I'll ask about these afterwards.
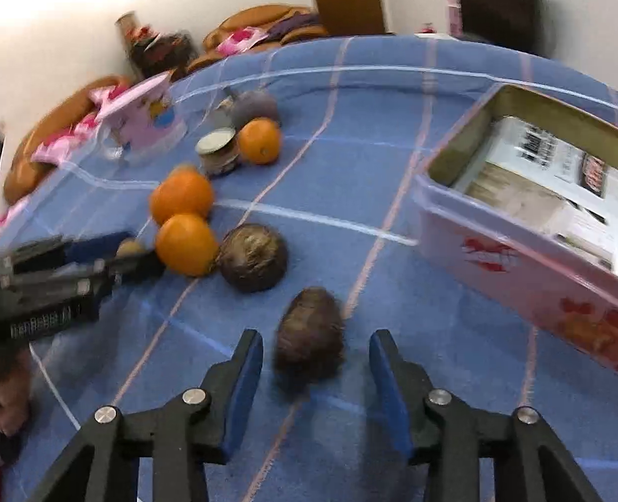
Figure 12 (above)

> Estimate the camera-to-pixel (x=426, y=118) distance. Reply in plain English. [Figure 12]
Looks like 22.6 cm.
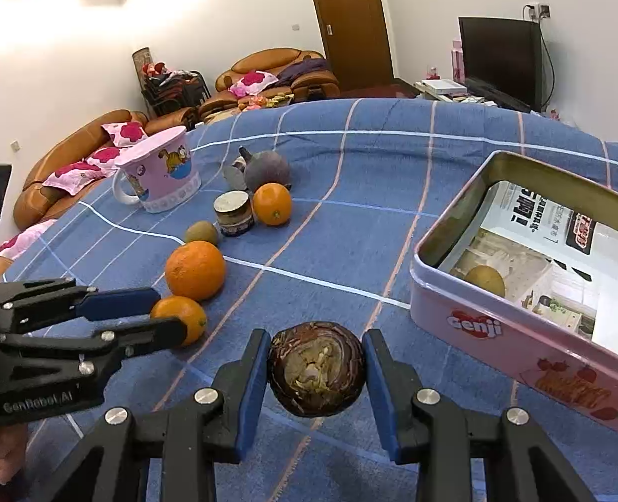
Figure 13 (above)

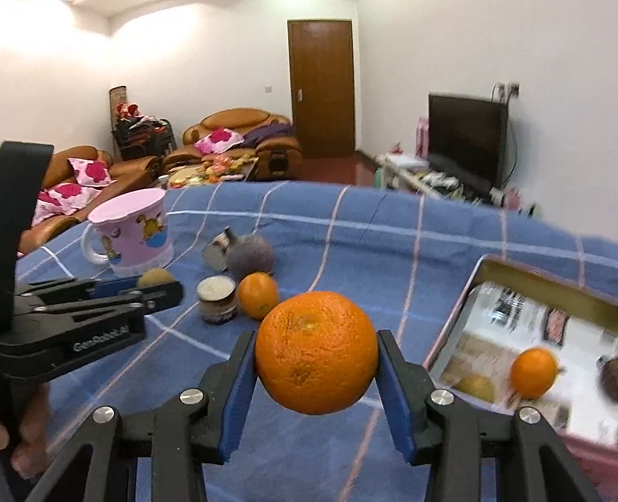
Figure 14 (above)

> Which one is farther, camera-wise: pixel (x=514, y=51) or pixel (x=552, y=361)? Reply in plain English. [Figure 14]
The more distant is pixel (x=514, y=51).
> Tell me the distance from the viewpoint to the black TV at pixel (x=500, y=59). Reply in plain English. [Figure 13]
114.2 cm or so.
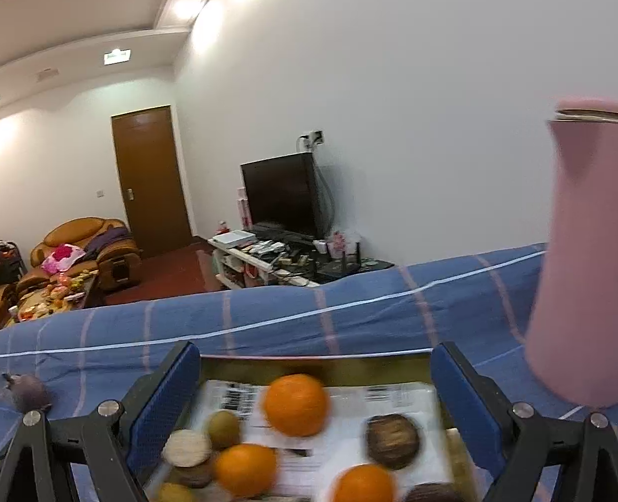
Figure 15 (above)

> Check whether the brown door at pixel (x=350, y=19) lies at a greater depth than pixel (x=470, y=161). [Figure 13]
yep
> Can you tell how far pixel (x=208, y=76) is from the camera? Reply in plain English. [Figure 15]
Maybe 260.0 cm.
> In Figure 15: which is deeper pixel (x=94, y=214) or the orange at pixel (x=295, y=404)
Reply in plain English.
The farther one is pixel (x=94, y=214).
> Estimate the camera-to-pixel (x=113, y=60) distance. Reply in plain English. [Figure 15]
The depth is 276.7 cm.
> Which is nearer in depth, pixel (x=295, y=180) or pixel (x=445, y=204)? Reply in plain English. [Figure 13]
pixel (x=445, y=204)
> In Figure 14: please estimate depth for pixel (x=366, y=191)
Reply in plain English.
Estimated at 33.4 cm.
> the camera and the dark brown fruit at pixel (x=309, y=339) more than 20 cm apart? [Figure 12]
nope
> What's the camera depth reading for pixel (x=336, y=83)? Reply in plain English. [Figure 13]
It's 292.4 cm away.
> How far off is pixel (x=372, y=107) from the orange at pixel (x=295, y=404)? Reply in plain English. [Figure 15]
roughly 130.6 cm
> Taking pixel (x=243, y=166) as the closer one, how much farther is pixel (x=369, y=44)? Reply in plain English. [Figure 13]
Pixel (x=369, y=44) is 310.3 cm farther back.
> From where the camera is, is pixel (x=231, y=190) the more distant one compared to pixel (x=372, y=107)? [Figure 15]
yep
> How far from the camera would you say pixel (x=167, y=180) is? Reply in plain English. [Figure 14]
Somewhere near 170.1 cm.
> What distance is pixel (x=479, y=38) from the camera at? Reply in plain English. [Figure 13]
I'd say 124.4 cm.
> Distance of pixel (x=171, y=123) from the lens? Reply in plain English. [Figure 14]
Close to 374.1 cm.
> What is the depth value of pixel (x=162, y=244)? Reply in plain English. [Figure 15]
About 401.3 cm.
